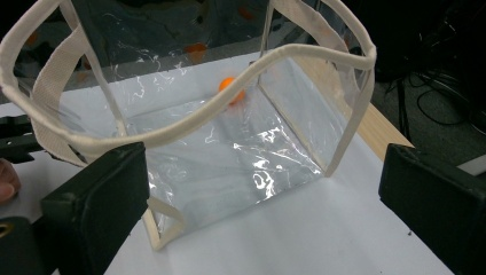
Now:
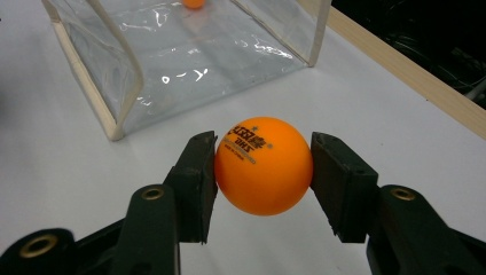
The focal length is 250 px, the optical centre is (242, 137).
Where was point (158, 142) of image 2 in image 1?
[190, 254]
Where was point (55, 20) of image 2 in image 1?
[118, 118]
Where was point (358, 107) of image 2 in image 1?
[365, 226]
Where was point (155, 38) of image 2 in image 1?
[195, 137]
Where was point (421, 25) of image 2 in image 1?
[464, 66]
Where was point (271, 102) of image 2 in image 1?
[287, 217]
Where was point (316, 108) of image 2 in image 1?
[327, 225]
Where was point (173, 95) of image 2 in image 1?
[205, 204]
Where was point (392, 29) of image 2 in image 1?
[432, 66]
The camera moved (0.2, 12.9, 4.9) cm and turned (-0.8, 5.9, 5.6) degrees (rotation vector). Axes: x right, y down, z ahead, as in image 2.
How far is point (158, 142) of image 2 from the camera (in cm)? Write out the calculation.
Match in image 1: (190, 254)
Lens distortion: small
Corrected for the turn = (190, 254) rotated by (0.8, -5.9, -5.6) degrees = (175, 258)
Parallax in y = 258 - 142 = 116 px
Pixels from centre = 258 - 137 = 121 px
Depth = (focal length * move down - pixels from centre * move ahead) / parallax = (250 * 12.9 - 121 * 4.9) / 116 = (3225 - 592.9) / 116 = 2632.1 / 116 = 22.7 cm
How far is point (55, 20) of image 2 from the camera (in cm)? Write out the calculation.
Match in image 1: (118, 118)
Lens distortion: small
Corrected for the turn = (118, 118) rotated by (0.8, -5.9, -5.6) degrees = (82, 127)
Parallax in y = 127 - 20 = 107 px
Pixels from centre = 127 - 137 = -10 px
Depth = (focal length * move down - pixels from centre * move ahead) / parallax = (250 * 12.9 - (-10) * 4.9) / 107 = (3225 - (-49)) / 107 = 3274 / 107 = 30.6 cm
